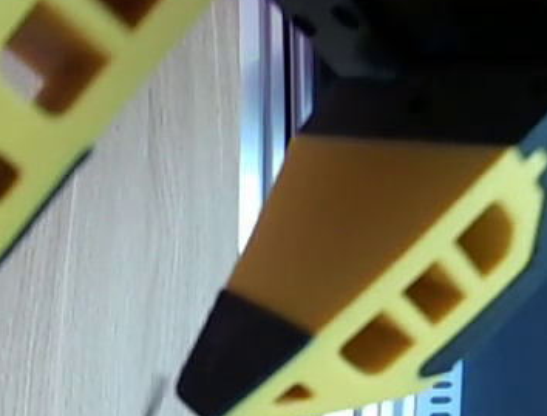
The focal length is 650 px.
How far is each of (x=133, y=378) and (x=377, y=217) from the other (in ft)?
0.953

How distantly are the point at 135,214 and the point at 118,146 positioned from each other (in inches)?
1.70

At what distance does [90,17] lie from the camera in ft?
0.214

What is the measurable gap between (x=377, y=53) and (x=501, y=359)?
383mm

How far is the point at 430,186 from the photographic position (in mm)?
97

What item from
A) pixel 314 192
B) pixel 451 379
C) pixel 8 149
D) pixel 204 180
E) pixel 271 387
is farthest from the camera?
pixel 451 379

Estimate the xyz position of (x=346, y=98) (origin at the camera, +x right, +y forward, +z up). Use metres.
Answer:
(0.015, 0.131, 0.022)

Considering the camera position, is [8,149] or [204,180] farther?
[204,180]

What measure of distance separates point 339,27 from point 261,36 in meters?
0.334

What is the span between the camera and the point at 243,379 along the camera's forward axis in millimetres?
97

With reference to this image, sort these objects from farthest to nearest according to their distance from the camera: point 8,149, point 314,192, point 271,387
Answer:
point 314,192 > point 271,387 > point 8,149

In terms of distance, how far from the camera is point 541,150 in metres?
0.091

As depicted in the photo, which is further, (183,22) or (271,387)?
(271,387)

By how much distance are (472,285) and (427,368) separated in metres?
0.016

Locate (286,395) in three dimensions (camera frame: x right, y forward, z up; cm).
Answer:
(0.3, 9.8, -2.9)

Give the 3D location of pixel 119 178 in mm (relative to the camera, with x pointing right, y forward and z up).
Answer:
(-91, 383, 18)

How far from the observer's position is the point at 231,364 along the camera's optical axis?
101 millimetres

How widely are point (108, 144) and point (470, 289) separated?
1.049ft

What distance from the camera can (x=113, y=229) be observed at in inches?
14.76

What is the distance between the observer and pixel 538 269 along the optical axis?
0.102 m

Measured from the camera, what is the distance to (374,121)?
4.67 inches

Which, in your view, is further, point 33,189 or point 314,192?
point 314,192

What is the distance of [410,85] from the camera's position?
4.65 inches
